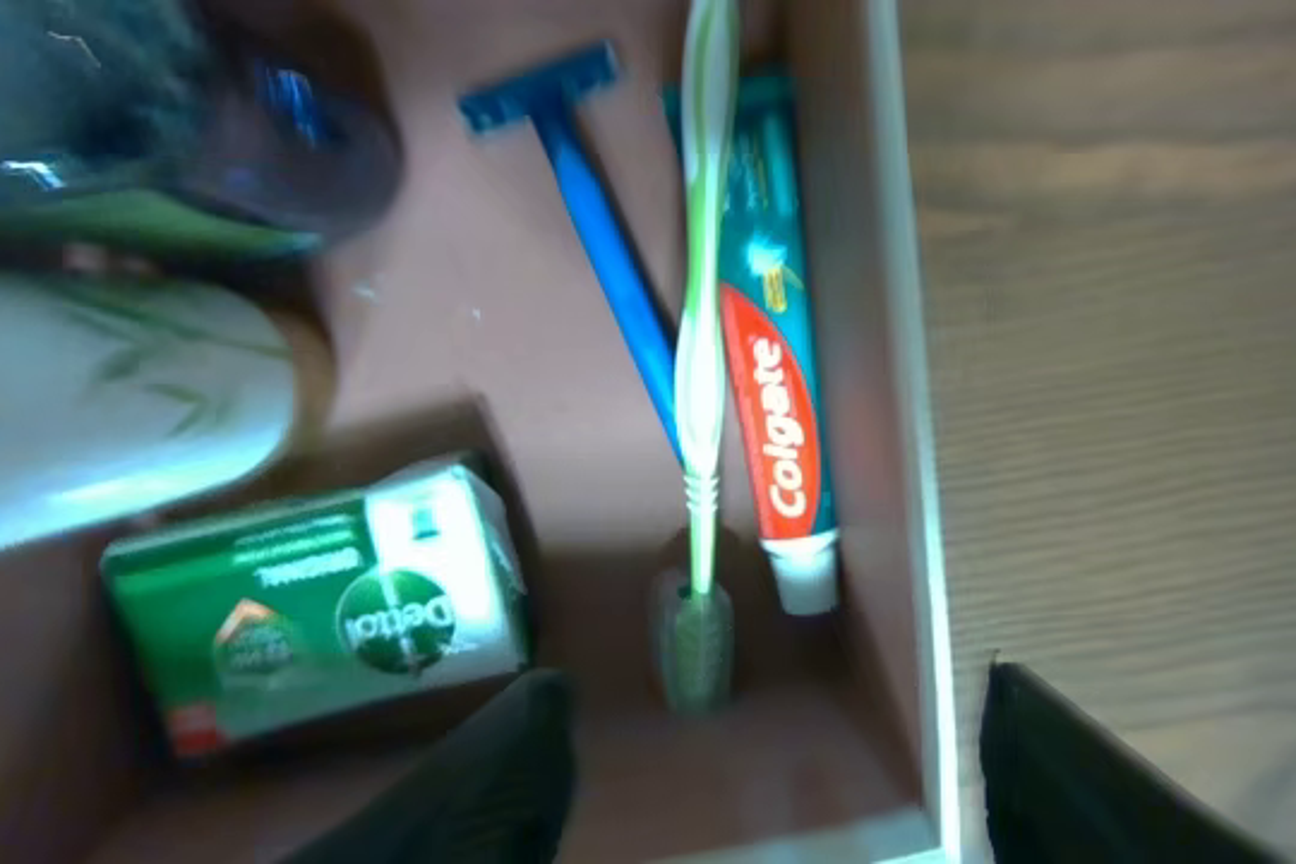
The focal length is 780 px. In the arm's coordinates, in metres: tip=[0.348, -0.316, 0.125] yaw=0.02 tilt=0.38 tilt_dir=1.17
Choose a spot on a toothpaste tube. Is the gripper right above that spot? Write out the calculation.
Toothpaste tube: pixel (762, 267)
Going straight down, the gripper lands at: (687, 513)
Error right in the picture ≈ 0.018 m
Error up in the picture ≈ 0.065 m
Picture right, in the arm's axes = (cos(yaw), sin(yaw)) = (cos(0.02), sin(0.02)) = (1.000, 0.020)
Picture up, in the arm's axes = (-sin(yaw), cos(yaw)) = (-0.020, 1.000)
Move = error right × picture right + error up × picture up = 0.018 × (1.000, 0.020) + 0.065 × (-0.020, 1.000) = (0.017, 0.065) m
New position = tip + move = (0.348, -0.316) + (0.017, 0.065) = (0.365, -0.251) m
Distance to move = √(0.017² + 0.065²) = 0.067 m
Lined up (within 0.02 m)? 0.067 ≥ 0.02, so no
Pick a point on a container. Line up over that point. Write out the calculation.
Container: pixel (805, 778)
Going straight down, the gripper lands at: (687, 513)
Error right in the picture ≈ 0.024 m
Error up in the picture ≈ -0.052 m
Picture right, in the arm's axes = (cos(yaw), sin(yaw)) = (cos(0.02), sin(0.02)) = (1.000, 0.020)
Picture up, in the arm's axes = (-sin(yaw), cos(yaw)) = (-0.020, 1.000)
Move = error right × picture right + error up × picture up = 0.024 × (1.000, 0.020) + (-0.052) × (-0.020, 1.000) = (0.025, -0.052) m
New position = tip + move = (0.348, -0.316) + (0.025, -0.052) = (0.373, -0.368) m
Distance to move = √(0.025² + (-0.052)²) = 0.058 m
Lined up to begin with (within 0.02 m)? 0.058 ≥ 0.02, so no
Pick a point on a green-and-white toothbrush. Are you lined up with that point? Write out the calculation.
Green-and-white toothbrush: pixel (697, 615)
Going straight down, the gripper lands at: (687, 513)
Error right in the picture ≈ 0.002 m
Error up in the picture ≈ -0.028 m
Picture right, in the arm's axes = (cos(yaw), sin(yaw)) = (cos(0.02), sin(0.02)) = (1.000, 0.020)
Picture up, in the arm's axes = (-sin(yaw), cos(yaw)) = (-0.020, 1.000)
Move = error right × picture right + error up × picture up = 0.002 × (1.000, 0.020) + (-0.028) × (-0.020, 1.000) = (0.003, -0.028) m
New position = tip + move = (0.348, -0.316) + (0.003, -0.028) = (0.351, -0.344) m
Distance to move = √(0.003² + (-0.028)²) = 0.028 m
Lined up (within 0.02 m)? 0.028 ≥ 0.02, so no
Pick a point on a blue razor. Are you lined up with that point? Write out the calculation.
Blue razor: pixel (538, 97)
Going straight down, the gripper lands at: (687, 513)
Error right in the picture ≈ -0.038 m
Error up in the picture ≈ 0.107 m
Picture right, in the arm's axes = (cos(yaw), sin(yaw)) = (cos(0.02), sin(0.02)) = (1.000, 0.020)
Picture up, in the arm's axes = (-sin(yaw), cos(yaw)) = (-0.020, 1.000)
Move = error right × picture right + error up × picture up = -0.038 × (1.000, 0.020) + 0.107 × (-0.020, 1.000) = (-0.040, 0.106) m
New position = tip + move = (0.348, -0.316) + (-0.040, 0.106) = (0.308, -0.210) m
Distance to move = √((-0.040)² + 0.106²) = 0.113 m
Lined up (within 0.02 m)? 0.113 ≥ 0.02, so no
